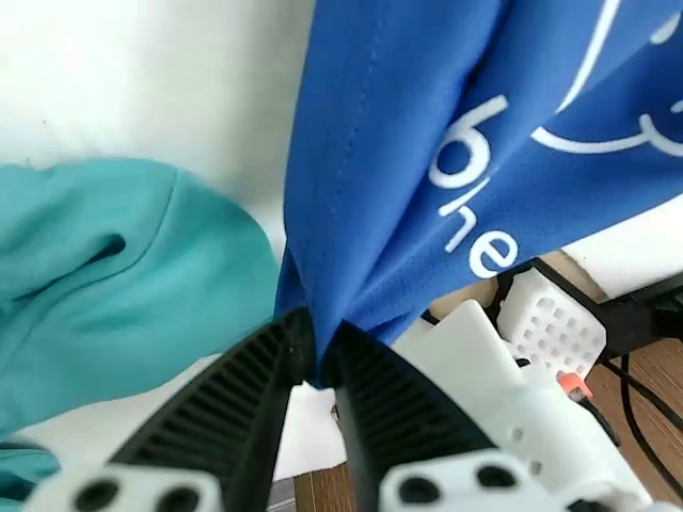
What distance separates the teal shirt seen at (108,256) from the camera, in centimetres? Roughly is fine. About 15 centimetres
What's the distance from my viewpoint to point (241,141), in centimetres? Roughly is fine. About 16 centimetres
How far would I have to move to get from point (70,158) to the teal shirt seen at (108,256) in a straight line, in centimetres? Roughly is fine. About 3 centimetres
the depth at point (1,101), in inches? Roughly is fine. About 6 inches
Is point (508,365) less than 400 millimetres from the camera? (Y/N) Y
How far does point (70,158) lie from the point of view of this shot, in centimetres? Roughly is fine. About 15 centimetres
